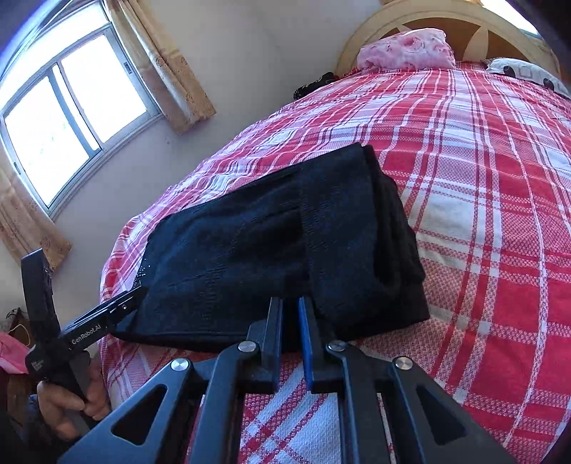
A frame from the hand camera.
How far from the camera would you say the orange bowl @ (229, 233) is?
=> not found
